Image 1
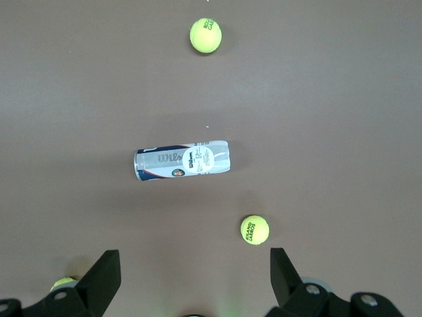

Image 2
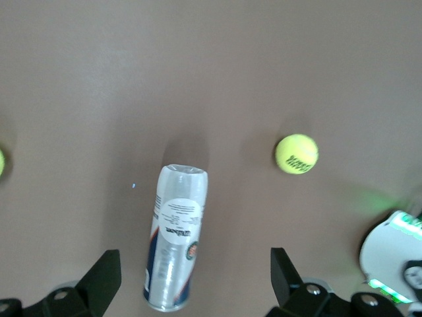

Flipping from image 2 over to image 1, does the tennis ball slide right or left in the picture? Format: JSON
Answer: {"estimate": "left"}
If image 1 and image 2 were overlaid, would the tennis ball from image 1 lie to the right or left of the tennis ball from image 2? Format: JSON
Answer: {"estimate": "left"}
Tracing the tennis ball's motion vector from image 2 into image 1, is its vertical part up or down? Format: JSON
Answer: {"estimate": "up"}
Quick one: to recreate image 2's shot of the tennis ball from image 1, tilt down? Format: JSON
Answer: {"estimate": "no"}
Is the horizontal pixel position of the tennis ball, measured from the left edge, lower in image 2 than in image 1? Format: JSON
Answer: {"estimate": "no"}
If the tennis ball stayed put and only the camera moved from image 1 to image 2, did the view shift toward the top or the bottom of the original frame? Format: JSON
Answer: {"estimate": "the top"}
